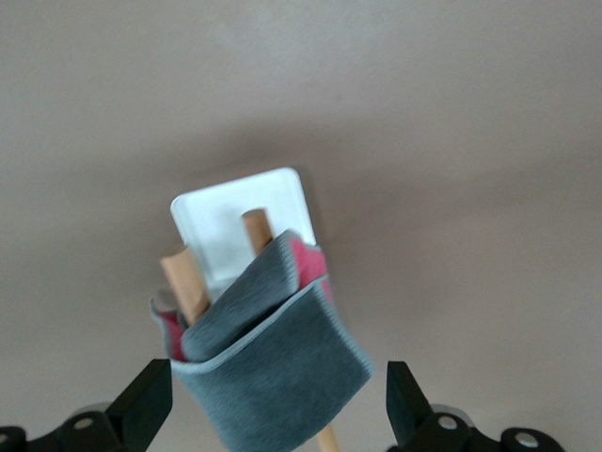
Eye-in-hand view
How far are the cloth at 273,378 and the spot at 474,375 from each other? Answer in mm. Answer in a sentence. My estimate is 295 mm.
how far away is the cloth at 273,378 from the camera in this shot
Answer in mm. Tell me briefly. Looks like 212 mm.
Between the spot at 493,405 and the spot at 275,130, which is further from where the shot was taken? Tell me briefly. Probably the spot at 493,405.
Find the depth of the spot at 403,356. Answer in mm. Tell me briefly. Looks like 386 mm.
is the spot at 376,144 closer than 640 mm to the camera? yes
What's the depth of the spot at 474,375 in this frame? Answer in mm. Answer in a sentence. Its depth is about 406 mm.
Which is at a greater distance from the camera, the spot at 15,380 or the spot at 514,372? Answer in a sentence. That would be the spot at 514,372.
